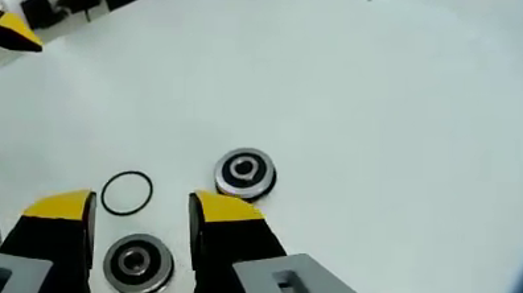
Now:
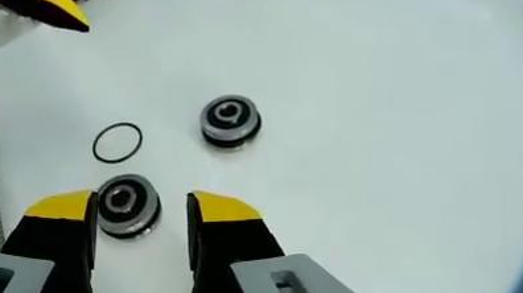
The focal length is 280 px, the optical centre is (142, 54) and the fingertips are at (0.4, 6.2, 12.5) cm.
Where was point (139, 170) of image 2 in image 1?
[151, 227]
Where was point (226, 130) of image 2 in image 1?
[242, 188]
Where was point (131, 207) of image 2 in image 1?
[145, 270]
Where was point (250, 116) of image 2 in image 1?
[266, 172]
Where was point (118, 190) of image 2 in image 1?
[131, 252]
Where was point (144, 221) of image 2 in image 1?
[158, 283]
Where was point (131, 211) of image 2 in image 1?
[145, 274]
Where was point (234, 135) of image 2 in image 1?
[250, 193]
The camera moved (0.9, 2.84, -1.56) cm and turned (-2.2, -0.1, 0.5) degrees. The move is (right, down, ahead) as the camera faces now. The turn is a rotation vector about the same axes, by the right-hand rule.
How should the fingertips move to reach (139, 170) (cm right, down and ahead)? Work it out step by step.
Match in image 1: (151, 227)
Lens distortion: too large to triangulate
Depth ≈ 18.8 cm
Right of the camera ≈ -0.2 cm
Down from the camera ≈ 8.4 cm
Offset = (right, down, depth) - fingertips = (-0.2, 8.4, 18.8) - (0.4, 6.2, 12.5) = (-0.6, 2.2, 6.3) cm
Would the fingertips close on that exact spot? no
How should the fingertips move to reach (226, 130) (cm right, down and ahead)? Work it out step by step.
Match in image 1: (242, 188)
Lens distortion: too large to triangulate
Depth ≈ 17.4 cm
Right of the camera ≈ 5.5 cm
Down from the camera ≈ 5.0 cm
Offset = (right, down, depth) - fingertips = (5.5, 5.0, 17.4) - (0.4, 6.2, 12.5) = (5.1, -1.2, 4.9) cm
Would the fingertips close on that exact spot? no
